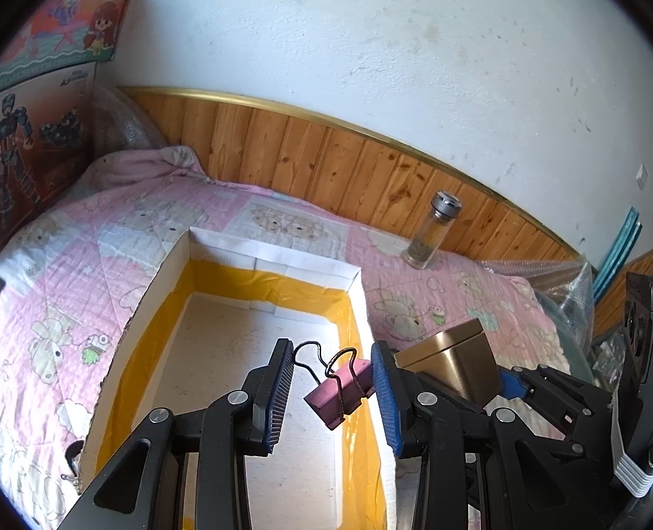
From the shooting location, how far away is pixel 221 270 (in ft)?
1.073

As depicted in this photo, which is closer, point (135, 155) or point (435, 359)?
point (435, 359)

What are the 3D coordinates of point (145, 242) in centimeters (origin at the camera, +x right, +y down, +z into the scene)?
(-32.8, -4.5, 40.5)

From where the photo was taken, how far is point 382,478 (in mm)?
159

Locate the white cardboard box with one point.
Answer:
(169, 276)

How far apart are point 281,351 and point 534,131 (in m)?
0.793

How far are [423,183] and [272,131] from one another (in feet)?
1.272

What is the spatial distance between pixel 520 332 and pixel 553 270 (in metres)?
0.401

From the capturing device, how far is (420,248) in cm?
59.5

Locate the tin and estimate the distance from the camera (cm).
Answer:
(451, 359), 12.3 cm

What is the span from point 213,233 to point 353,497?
322mm

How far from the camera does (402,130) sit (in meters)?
0.553

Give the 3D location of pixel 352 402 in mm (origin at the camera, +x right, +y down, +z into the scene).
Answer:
(12, 63, 111)

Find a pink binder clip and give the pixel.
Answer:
(340, 391)

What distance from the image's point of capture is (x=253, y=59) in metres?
0.456

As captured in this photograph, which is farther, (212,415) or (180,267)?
(180,267)

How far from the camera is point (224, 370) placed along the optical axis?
0.293 m

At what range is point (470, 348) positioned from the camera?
0.131 meters

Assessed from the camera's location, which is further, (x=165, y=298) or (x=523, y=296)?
(x=523, y=296)

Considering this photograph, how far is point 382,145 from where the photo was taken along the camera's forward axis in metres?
0.574
